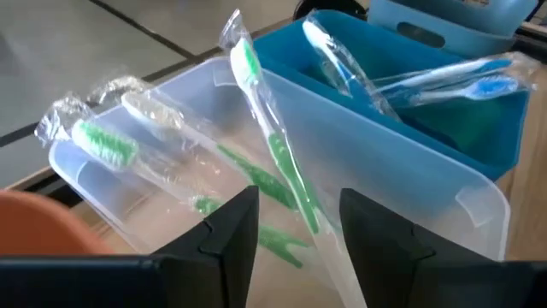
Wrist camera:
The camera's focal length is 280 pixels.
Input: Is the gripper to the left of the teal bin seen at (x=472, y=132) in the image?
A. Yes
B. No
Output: A
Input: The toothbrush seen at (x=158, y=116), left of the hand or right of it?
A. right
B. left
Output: B
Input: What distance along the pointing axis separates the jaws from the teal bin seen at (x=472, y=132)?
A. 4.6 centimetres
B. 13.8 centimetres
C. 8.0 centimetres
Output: B
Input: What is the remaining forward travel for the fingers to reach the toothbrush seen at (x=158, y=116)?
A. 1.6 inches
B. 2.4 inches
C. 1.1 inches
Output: A
